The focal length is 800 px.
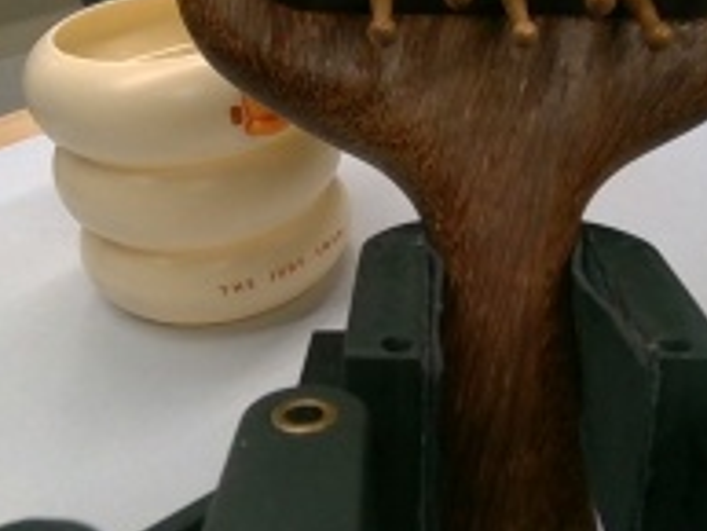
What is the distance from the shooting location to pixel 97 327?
11.90 inches

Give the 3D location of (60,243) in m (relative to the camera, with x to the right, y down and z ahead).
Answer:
(-0.125, -0.010, 0.352)

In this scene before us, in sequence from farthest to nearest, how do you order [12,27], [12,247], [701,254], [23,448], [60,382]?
1. [12,27]
2. [12,247]
3. [701,254]
4. [60,382]
5. [23,448]

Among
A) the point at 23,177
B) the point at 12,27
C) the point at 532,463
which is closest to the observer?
the point at 532,463

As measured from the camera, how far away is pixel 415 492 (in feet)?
0.228

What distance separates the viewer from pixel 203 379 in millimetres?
274

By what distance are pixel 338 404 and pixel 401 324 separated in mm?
10

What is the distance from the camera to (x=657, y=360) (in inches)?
2.47

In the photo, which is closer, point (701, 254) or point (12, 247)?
point (701, 254)

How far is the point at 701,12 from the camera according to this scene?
3.11 inches

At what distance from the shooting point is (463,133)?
81 mm

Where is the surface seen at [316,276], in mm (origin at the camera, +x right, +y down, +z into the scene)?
(-13, 4, 293)

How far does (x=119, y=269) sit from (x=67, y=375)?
1.57 inches

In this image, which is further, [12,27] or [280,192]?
[12,27]

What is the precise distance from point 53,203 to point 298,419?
1.141ft

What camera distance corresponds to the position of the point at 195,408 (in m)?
0.262

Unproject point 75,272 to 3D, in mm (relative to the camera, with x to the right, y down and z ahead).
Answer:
(-112, 3, 334)

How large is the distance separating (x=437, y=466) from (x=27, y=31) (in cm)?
154.1

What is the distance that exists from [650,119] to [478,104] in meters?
0.019

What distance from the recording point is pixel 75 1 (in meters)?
1.461

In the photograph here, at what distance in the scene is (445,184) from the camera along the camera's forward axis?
3.22 inches

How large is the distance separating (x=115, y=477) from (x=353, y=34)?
19.6 cm

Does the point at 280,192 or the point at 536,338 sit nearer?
the point at 536,338
